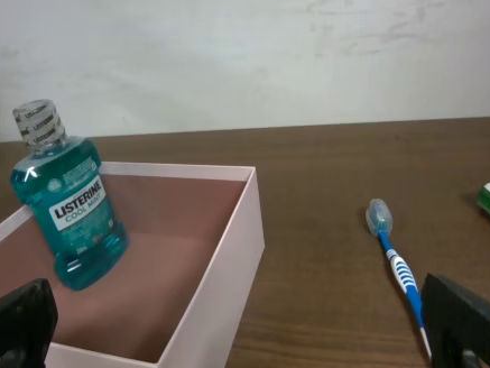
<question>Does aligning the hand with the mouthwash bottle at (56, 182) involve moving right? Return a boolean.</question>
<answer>False</answer>
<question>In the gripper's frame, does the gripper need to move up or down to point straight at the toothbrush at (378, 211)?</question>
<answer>Down.</answer>
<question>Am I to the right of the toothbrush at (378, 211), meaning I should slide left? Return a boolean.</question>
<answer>False</answer>
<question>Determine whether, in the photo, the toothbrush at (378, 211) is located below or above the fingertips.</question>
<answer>Above.</answer>
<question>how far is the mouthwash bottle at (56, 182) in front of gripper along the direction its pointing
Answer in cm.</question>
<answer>Approx. 19.2 centimeters.</answer>
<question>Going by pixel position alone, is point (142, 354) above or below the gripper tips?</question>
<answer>Below.</answer>
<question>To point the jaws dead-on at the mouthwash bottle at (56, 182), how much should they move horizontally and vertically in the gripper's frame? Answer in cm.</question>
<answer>Left 14.3 centimeters; down 6.6 centimeters.</answer>
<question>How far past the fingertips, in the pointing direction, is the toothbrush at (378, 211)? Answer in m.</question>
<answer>Approx. 0.236 meters.</answer>
